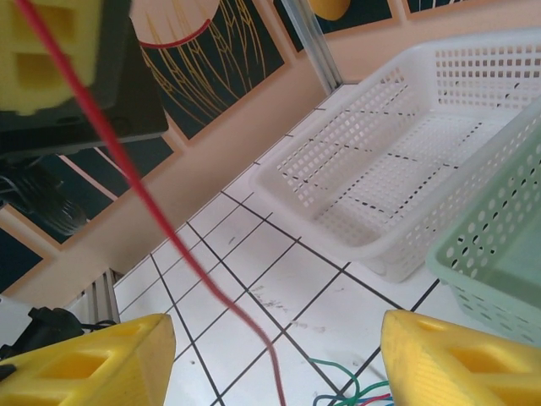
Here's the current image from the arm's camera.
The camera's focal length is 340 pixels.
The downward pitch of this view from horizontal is 31 deg.
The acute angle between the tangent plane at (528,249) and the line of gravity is 87 deg.
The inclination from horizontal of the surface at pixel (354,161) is 69 deg.
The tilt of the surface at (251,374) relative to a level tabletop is 0 deg.
